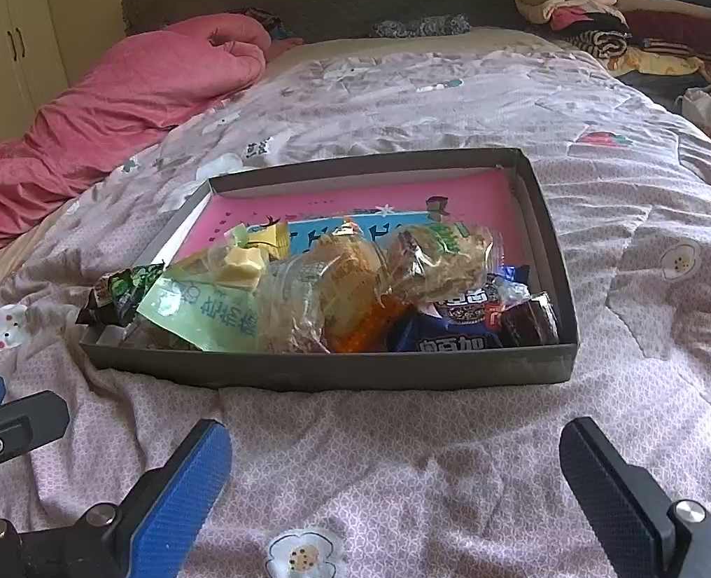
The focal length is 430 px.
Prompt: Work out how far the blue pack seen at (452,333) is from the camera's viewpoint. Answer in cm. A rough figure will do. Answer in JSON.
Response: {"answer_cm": 20}

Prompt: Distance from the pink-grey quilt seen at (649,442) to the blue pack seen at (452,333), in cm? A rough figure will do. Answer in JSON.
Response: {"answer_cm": 11}

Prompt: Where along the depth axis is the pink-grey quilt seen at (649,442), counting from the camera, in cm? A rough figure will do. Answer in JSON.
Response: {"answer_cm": 15}

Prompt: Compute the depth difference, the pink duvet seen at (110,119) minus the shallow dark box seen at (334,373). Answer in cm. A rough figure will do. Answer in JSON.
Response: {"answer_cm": 48}

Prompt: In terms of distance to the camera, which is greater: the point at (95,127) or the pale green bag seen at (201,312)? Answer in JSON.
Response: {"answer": "point at (95,127)"}

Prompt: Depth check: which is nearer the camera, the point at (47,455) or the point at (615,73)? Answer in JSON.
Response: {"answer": "point at (47,455)"}

